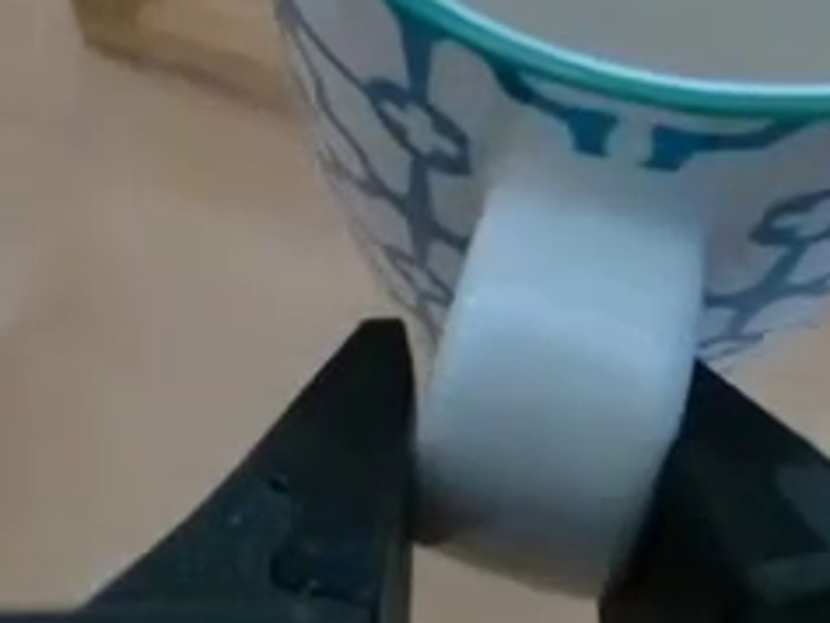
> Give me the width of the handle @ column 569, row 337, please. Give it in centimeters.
1.7 centimetres
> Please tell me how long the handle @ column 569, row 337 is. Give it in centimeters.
3.0 centimetres
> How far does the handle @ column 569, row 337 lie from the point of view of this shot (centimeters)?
7.7 centimetres
